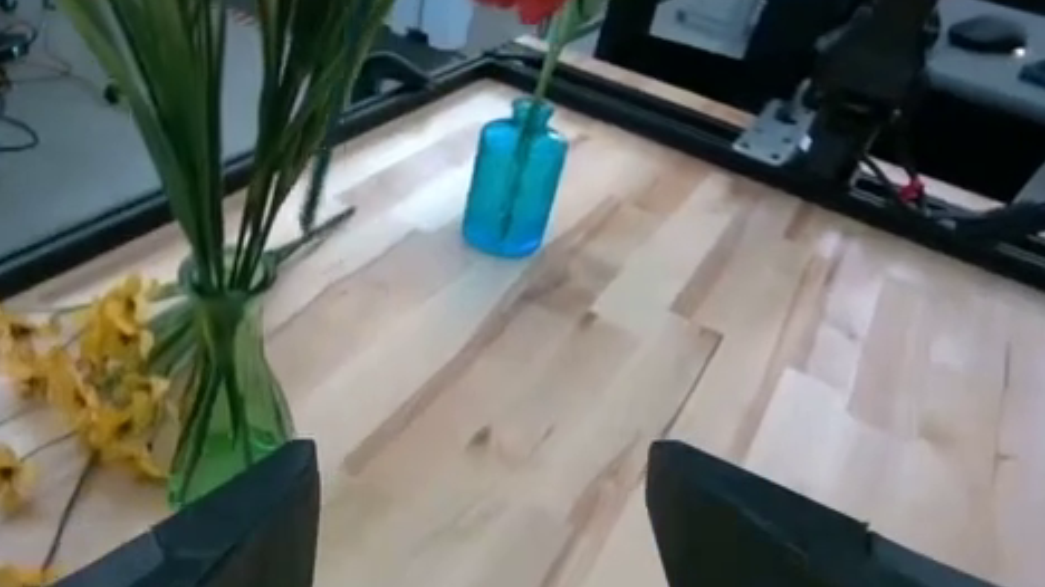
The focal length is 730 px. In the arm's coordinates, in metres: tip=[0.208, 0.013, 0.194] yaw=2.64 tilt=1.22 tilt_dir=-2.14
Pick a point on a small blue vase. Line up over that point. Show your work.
Small blue vase: pixel (521, 155)
Where the gripper would land: below the image
Gap right in the image ≈ 0.084 m
Gap up in the image ≈ 0.398 m
Image right, in the arm's axes = (cos(yaw), sin(yaw)) = (cos(2.64), sin(2.64)) = (-0.877, 0.481)
Image up, in the arm's axes = (-sin(yaw), cos(yaw)) = (-0.481, -0.877)
Move = gap right × image right + gap up × image up = 0.084 × (-0.877, 0.481) + 0.398 × (-0.481, -0.877) = (-0.265, -0.309) m
New position = tip + move = (0.208, 0.013) + (-0.265, -0.309) = (-0.057, -0.296) m
Distance to move = √((-0.265)² + (-0.309)²) = 0.407 m
Lined up before the move (within 0.02 m)? 0.407 ≥ 0.02, so no
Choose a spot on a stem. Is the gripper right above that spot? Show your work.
Stem: pixel (70, 505)
Where the gripper would land: below the image
Gap right in the image ≈ -0.134 m
Gap up in the image ≈ 0.133 m
Image right, in the arm's axes = (cos(yaw), sin(yaw)) = (cos(2.64), sin(2.64)) = (-0.877, 0.481)
Image up, in the arm's axes = (-sin(yaw), cos(yaw)) = (-0.481, -0.877)
Move = gap right × image right + gap up × image up = -0.134 × (-0.877, 0.481) + 0.133 × (-0.481, -0.877) = (0.054, -0.181) m
New position = tip + move = (0.208, 0.013) + (0.054, -0.181) = (0.262, -0.168) m
Distance to move = √(0.054² + (-0.181)²) = 0.189 m
Lined up (within 0.02 m)? 0.189 ≥ 0.02, so no
